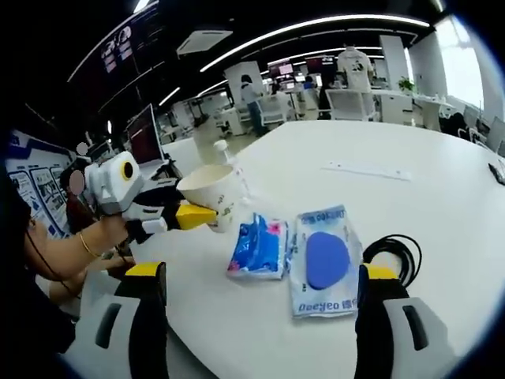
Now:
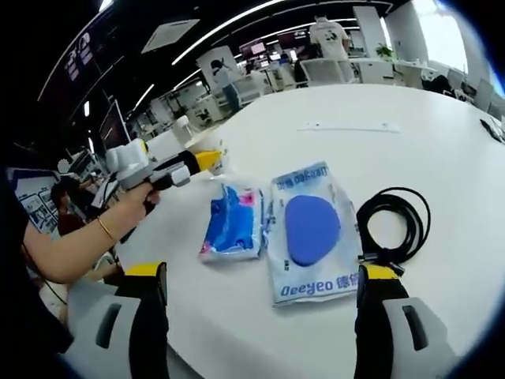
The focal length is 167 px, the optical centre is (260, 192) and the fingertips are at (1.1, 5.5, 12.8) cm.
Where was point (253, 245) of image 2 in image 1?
[278, 269]
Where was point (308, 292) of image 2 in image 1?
[320, 310]
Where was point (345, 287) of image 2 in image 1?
[348, 307]
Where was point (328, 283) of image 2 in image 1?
[336, 304]
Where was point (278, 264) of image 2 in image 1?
[297, 285]
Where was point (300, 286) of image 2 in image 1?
[314, 304]
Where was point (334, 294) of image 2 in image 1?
[340, 312]
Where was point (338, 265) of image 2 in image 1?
[344, 292]
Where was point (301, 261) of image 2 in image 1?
[316, 285]
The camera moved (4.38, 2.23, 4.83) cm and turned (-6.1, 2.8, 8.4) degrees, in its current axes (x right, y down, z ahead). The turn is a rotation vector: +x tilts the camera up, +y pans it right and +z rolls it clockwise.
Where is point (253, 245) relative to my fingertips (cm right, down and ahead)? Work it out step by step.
In image 1: (278, 269)
Lens distortion: too large to triangulate
Depth by eye ≈ 22.2 cm
Right of the camera ≈ -0.9 cm
Down from the camera ≈ 7.4 cm
From the fingertips = (right, down, depth) − fingertips = (-0.9, 7.4, 22.2) − (1.1, 5.5, 12.8) = (-2.0, 1.9, 9.4) cm
Would closing now pinch that exact spot? no
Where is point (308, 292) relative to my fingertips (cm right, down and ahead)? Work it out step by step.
In image 1: (320, 310)
Lens distortion: too large to triangulate
Depth by eye ≈ 14.5 cm
Right of the camera ≈ 5.0 cm
Down from the camera ≈ 10.4 cm
From the fingertips = (right, down, depth) − fingertips = (5.0, 10.4, 14.5) − (1.1, 5.5, 12.8) = (3.9, 4.9, 1.7) cm
Would closing now pinch that exact spot? no
